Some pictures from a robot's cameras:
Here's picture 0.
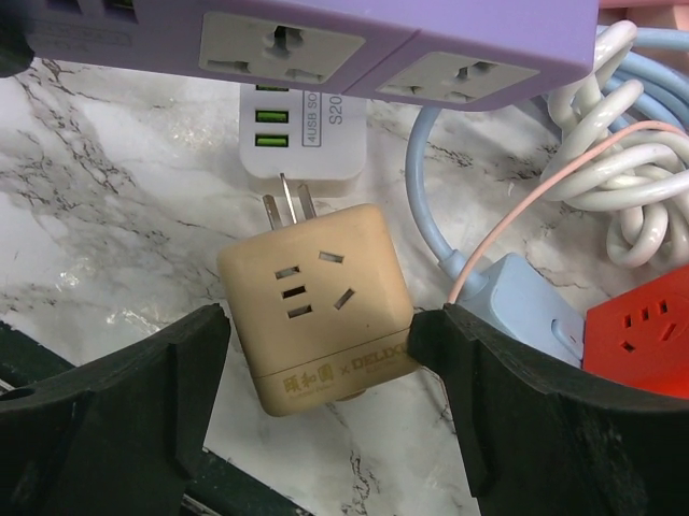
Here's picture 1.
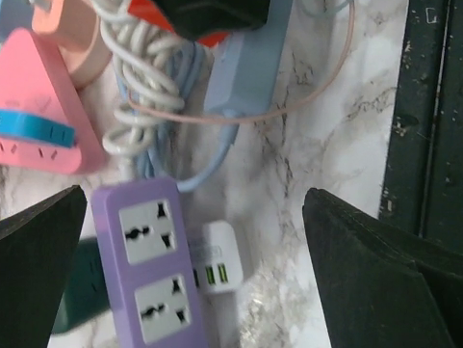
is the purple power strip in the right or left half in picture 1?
left
